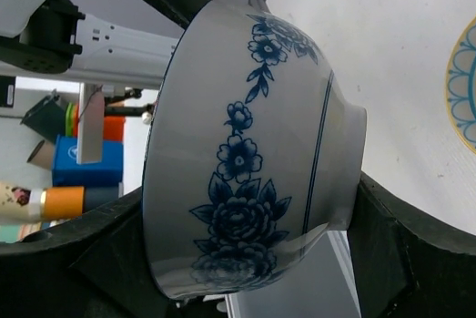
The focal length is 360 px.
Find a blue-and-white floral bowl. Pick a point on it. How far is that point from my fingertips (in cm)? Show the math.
Where the fingertips would meet: pixel (265, 171), depth ≈ 14.9 cm
Blue-and-white floral bowl: pixel (256, 142), depth ≈ 9.6 cm
Ahead = object depth - fingertip depth = 9.6 - 14.9 = -5.3 cm
Right of the fingertips ≈ -0.1 cm
Down from the fingertips ≈ -1.4 cm
Distance = sqrt(ahead^2 + right^2 + down^2) = sqrt((-5.3)^2 + (-0.1)^2 + (-1.4)^2) = 5.5 cm
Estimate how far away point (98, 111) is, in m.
1.073
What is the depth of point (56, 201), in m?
2.368
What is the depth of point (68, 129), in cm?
267.9
